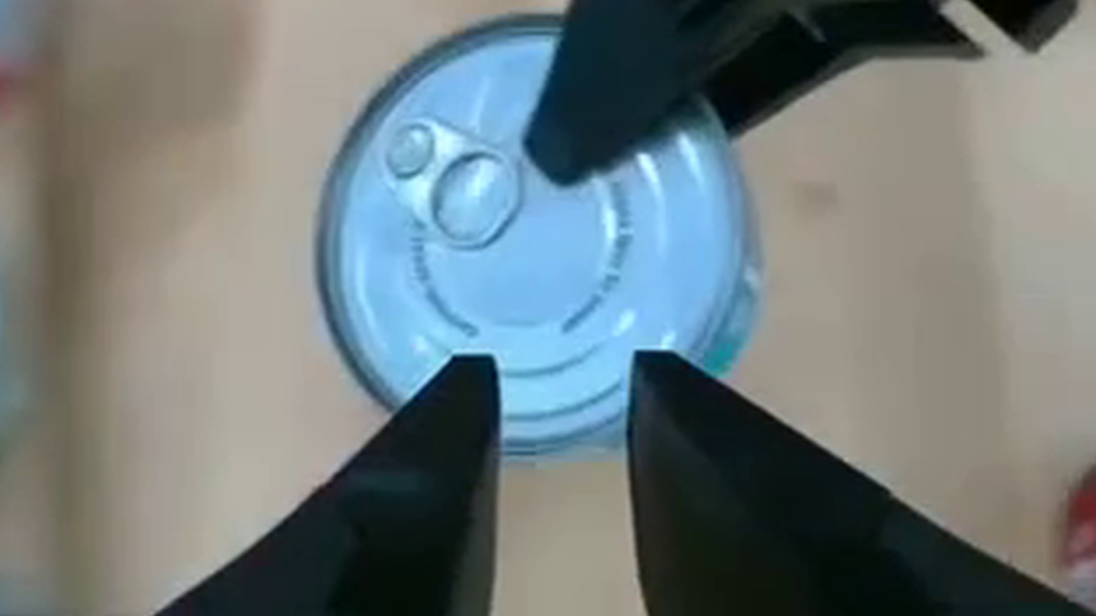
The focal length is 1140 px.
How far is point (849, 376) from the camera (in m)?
0.336
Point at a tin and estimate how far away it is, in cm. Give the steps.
Pixel: (495, 264)
Edge pixels: (344, 141), (731, 361)
Span in pixels = √((731 - 344)² + (361 - 141)²) = 445 px
Actual span ≈ 8.0 cm
Depth = focal length · actual span / span in pixels = 1140 · 8.0 / 445 = 20.5 cm
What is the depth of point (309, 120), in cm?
35.4
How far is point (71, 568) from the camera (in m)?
0.305
